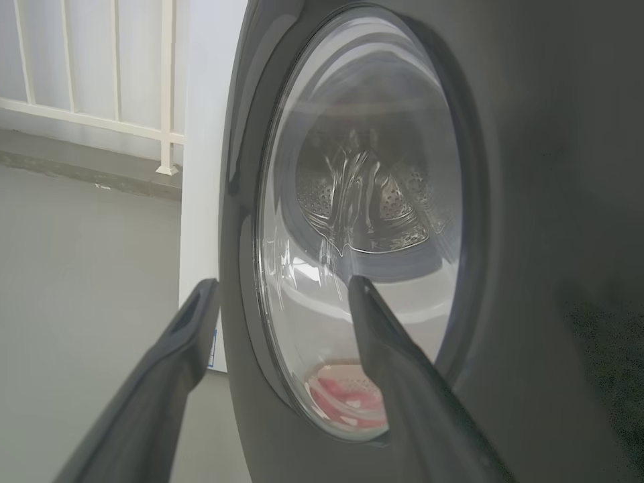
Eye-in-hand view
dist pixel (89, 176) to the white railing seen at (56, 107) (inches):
10.2
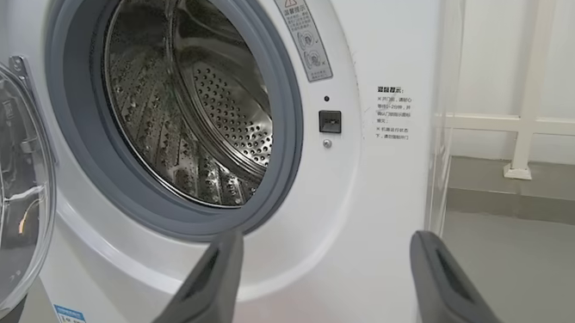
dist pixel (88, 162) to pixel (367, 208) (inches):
13.7
